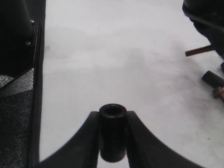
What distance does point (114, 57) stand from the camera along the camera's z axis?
12.61 inches

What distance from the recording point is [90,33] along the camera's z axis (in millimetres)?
364

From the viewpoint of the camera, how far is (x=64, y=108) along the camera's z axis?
24.3 centimetres

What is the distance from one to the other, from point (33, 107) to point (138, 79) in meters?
0.17

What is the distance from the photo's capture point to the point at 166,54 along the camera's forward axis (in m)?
0.33

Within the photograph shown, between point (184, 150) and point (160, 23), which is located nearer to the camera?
point (184, 150)

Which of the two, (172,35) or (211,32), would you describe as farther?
(172,35)

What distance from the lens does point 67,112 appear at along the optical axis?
0.785 feet

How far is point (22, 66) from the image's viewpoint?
280mm

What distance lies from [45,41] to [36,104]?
147mm

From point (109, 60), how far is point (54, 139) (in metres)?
0.16

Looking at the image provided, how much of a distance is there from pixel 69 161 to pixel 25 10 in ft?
1.00

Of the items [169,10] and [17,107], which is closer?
[17,107]

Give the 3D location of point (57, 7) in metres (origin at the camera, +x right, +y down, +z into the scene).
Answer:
(-0.136, -0.169, 0.426)

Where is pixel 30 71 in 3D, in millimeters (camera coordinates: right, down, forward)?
(-131, -8, 276)

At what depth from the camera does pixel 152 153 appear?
6.9cm

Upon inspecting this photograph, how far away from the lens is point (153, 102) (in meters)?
0.26

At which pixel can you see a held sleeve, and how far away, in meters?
(112, 140), 0.108 meters
